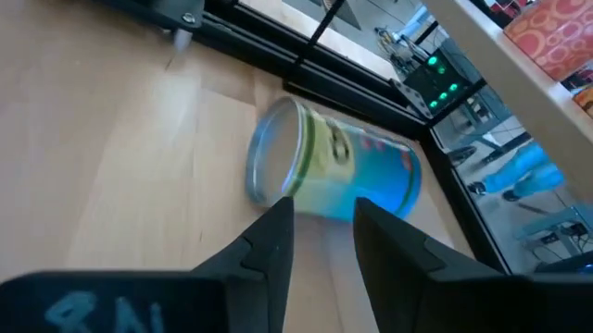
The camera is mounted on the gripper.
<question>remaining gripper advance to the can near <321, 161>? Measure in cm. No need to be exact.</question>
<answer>6 cm.</answer>
